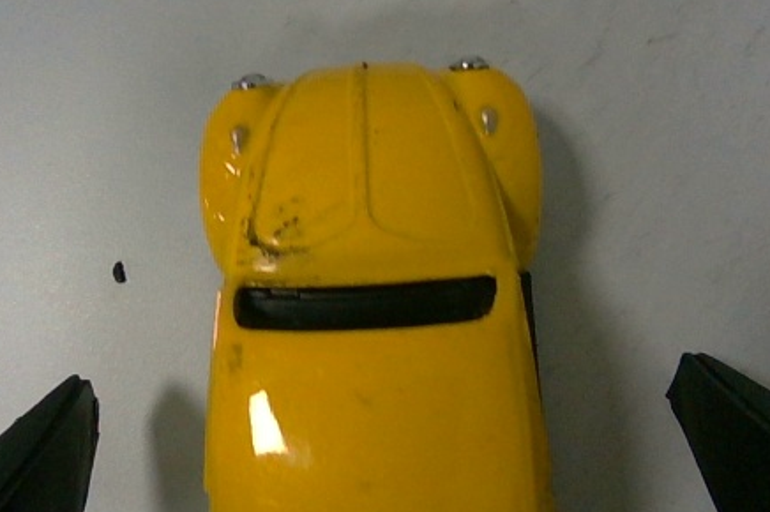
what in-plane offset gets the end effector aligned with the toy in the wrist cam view 0 mm to the right, then 17 mm up
